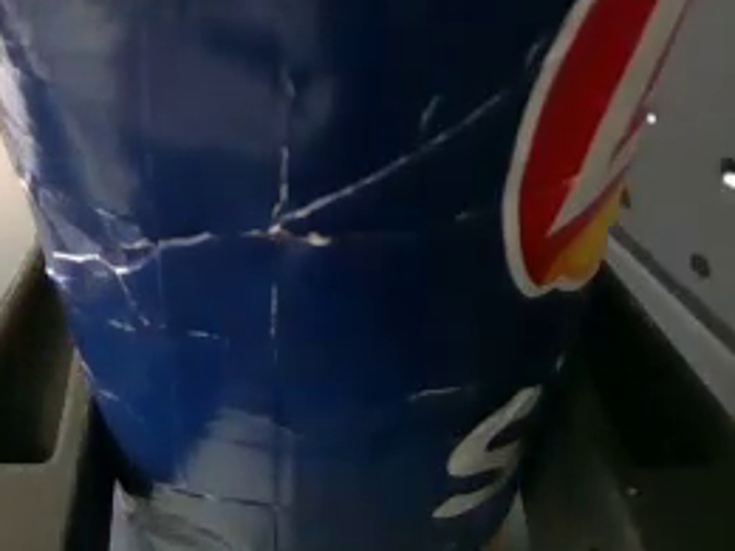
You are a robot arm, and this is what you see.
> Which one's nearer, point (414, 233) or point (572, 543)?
point (414, 233)
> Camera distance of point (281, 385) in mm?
73
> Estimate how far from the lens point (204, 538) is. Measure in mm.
90
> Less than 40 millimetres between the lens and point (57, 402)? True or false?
False.
